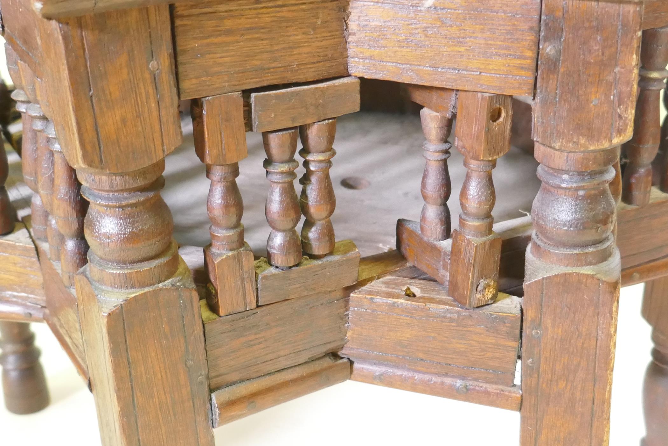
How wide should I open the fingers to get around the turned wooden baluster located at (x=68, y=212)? It measures about 0.6 inches.
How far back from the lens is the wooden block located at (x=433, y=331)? Around 23.4 inches.
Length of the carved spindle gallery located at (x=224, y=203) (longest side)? It measures roughly 3.8 inches.
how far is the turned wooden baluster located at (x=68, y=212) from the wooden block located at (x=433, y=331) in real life Looks like 7.0 inches.
